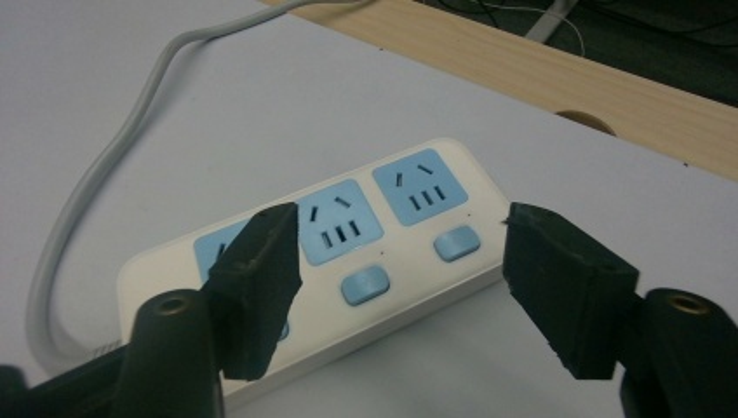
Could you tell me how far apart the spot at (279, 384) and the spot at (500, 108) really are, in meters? 0.198 m
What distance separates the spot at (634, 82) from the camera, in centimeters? 27.6 cm
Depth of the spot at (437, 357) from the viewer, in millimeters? 162 mm
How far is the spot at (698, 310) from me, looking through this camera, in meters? 0.063 m
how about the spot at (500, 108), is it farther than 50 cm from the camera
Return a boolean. false
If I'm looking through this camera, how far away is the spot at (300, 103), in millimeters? 246 mm
